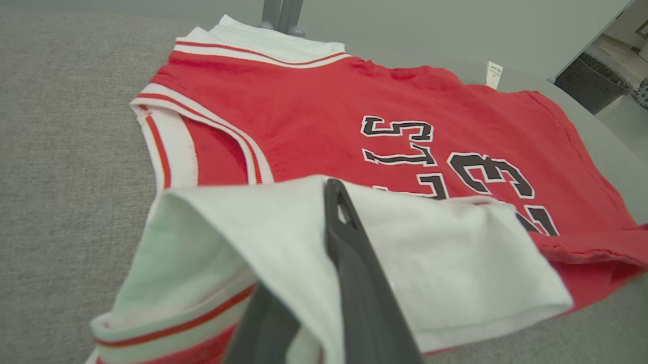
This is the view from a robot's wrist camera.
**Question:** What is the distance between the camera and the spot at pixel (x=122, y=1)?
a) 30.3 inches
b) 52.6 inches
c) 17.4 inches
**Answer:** c

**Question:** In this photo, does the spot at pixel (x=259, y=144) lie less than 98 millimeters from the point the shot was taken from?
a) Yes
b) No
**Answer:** b

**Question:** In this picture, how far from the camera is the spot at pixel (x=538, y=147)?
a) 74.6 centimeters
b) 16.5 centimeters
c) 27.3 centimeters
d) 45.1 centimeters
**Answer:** c

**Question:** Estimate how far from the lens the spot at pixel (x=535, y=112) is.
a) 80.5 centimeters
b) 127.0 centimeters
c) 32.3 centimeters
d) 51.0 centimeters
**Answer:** c

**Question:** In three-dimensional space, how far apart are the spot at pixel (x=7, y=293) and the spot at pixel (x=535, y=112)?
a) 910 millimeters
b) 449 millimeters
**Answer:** b

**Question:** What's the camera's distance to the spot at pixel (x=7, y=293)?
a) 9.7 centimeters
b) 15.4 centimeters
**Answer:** a

